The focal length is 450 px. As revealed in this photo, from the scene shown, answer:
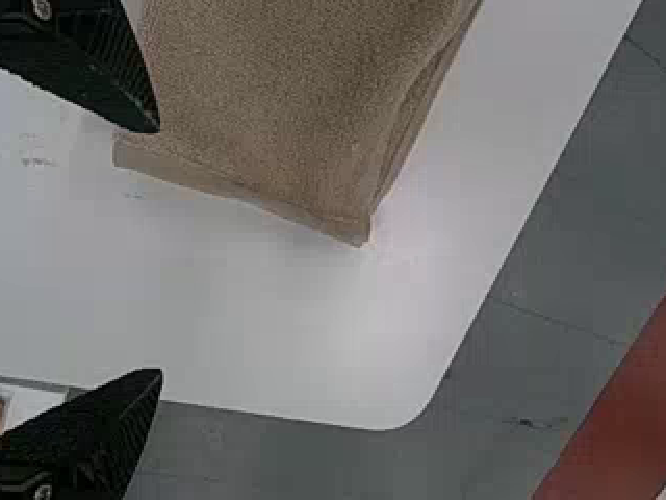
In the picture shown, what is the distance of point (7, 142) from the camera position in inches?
9.32

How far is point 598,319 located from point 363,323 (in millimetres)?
1586

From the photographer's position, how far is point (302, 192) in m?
0.282

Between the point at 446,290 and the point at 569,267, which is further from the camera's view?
the point at 569,267

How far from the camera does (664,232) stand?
1.541 meters

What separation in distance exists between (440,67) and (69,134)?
21.8 cm

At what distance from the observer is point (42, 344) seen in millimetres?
280

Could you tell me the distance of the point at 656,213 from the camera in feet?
4.910

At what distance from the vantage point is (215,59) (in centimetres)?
24.4

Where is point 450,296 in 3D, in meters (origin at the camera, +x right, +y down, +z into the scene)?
(0.092, 0.037, 0.353)

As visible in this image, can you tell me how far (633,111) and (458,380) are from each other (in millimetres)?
995

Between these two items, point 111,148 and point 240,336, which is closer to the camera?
point 111,148

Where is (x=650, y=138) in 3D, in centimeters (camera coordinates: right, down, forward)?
(98.7, -34.7, 137.2)

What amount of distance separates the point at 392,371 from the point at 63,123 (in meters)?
0.282

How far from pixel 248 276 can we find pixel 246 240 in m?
0.025

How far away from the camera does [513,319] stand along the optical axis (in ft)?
4.870

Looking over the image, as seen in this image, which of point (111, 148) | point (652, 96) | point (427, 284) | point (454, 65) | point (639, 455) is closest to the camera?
point (111, 148)

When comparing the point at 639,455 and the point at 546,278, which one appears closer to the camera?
the point at 546,278

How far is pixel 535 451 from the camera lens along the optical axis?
178.6cm

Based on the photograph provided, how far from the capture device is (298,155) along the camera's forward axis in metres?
0.273

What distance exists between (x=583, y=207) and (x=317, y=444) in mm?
1118

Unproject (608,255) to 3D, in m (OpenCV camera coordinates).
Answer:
(0.935, 0.018, 1.505)

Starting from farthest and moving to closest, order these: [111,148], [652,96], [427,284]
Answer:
[652,96] → [427,284] → [111,148]
